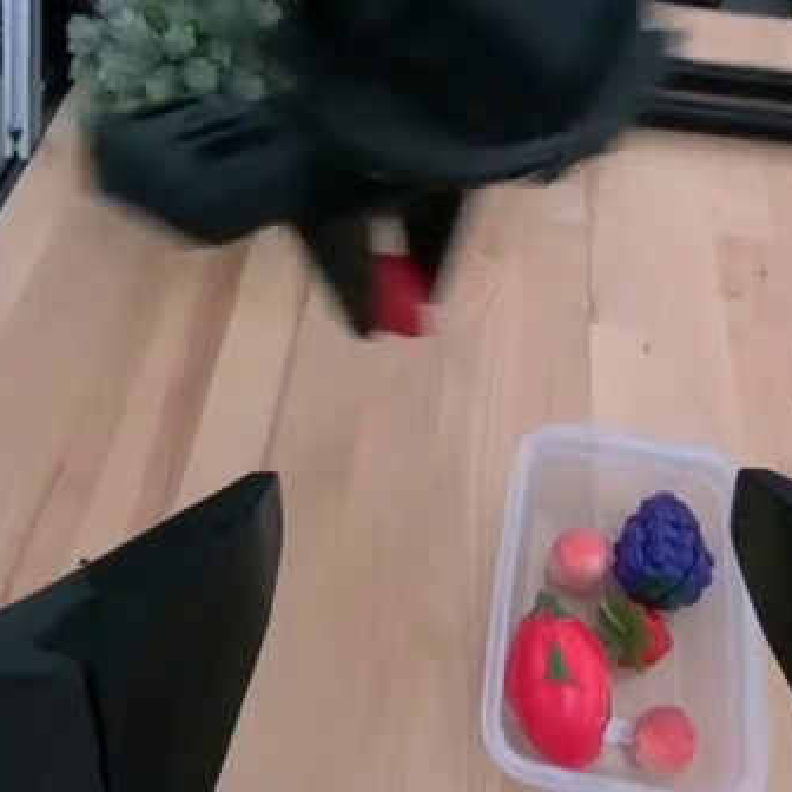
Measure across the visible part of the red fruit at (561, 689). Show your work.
Real span ~ 4.5 cm
Endpoints: (507, 689), (609, 689)
Span in pixels = 609 - 507 = 102 px
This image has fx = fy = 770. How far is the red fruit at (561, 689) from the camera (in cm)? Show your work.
Depth = focal length * real span / span in pixels = 770 * 4.5 / 102 = 34.0 cm
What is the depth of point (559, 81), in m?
0.185
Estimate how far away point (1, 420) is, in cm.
44.5
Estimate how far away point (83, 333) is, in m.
0.484
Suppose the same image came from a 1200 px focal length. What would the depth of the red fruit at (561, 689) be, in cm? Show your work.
Depth = focal length * real span / span in pixels = 1200 * 4.5 / 102 = 52.9 cm
